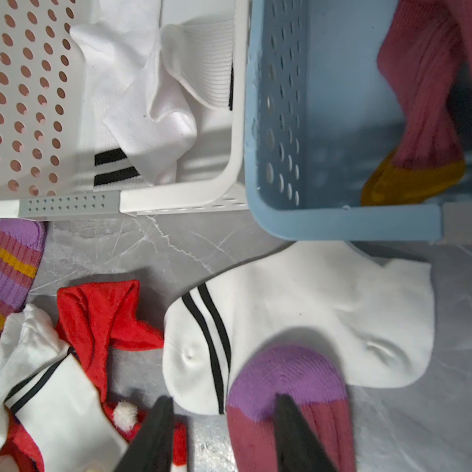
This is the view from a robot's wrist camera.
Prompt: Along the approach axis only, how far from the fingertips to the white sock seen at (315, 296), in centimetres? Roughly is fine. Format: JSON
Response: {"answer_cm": 9}

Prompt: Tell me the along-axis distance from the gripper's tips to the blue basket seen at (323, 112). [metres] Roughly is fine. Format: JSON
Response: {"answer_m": 0.15}

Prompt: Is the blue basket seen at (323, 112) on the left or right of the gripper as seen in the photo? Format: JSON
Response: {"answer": "right"}

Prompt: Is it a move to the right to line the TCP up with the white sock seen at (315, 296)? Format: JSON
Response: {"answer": true}

